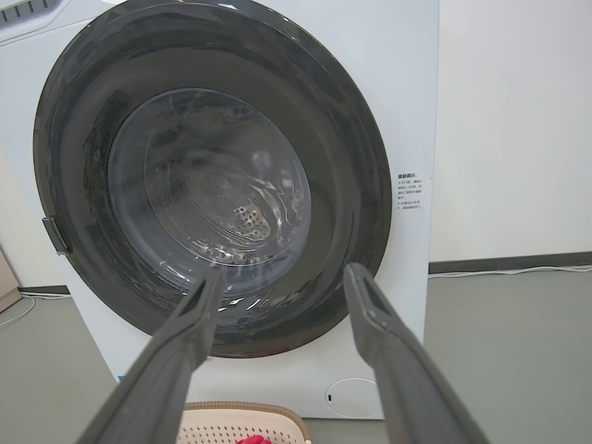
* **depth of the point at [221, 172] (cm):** 43.8
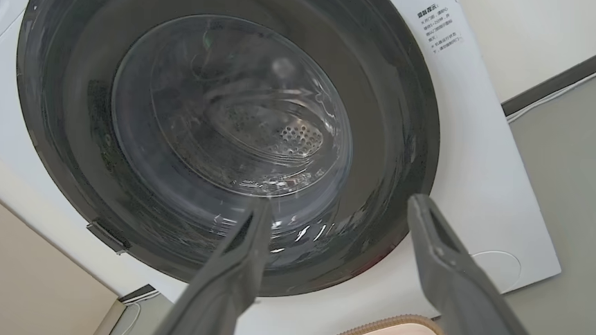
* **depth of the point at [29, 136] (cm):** 44.7
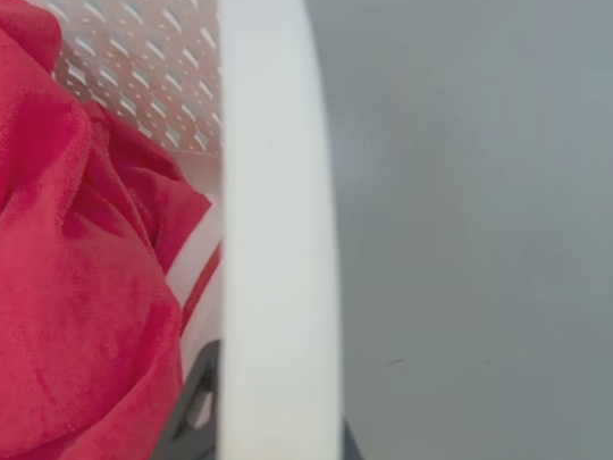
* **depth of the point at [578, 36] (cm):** 36.5
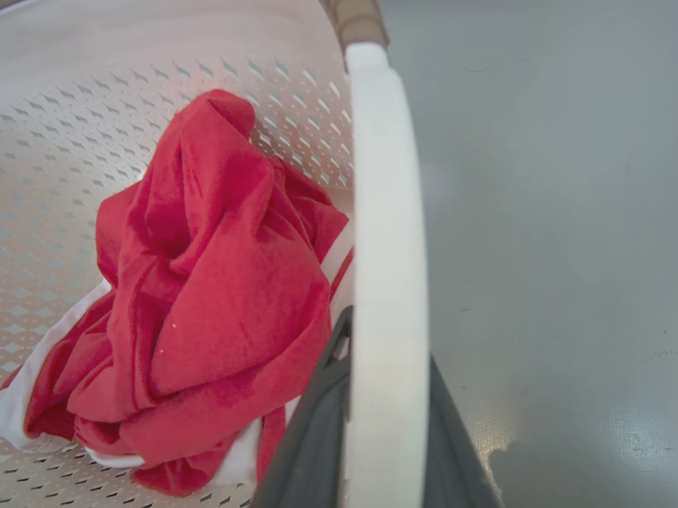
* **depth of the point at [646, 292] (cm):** 27.5
